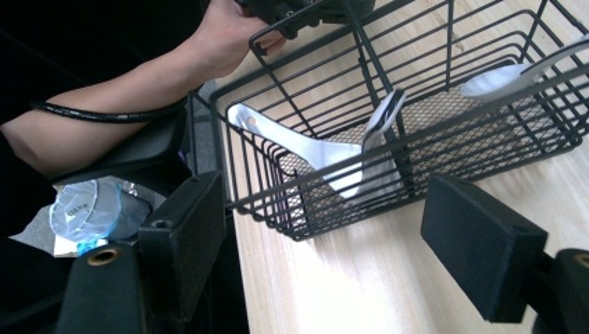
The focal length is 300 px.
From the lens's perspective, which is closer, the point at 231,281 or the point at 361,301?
the point at 361,301

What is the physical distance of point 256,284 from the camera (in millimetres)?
271

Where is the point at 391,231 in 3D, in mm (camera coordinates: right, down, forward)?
(79, 51, 242)

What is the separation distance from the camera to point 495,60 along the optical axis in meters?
0.255

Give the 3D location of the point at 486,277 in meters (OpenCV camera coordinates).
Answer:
(0.046, 0.026, 0.072)

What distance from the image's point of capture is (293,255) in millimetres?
268

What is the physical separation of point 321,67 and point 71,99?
0.283m

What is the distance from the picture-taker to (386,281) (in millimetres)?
230

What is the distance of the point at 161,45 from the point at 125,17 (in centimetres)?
16.2

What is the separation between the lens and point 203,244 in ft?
0.268

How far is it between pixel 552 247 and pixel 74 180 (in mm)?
507

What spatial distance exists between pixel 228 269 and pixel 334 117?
23.7 centimetres

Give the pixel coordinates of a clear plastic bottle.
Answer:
(86, 209)

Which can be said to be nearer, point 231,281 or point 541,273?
point 541,273

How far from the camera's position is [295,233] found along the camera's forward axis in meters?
0.234

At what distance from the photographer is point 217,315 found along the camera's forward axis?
0.366m

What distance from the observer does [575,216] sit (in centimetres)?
19.9

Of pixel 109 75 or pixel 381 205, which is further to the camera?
pixel 109 75
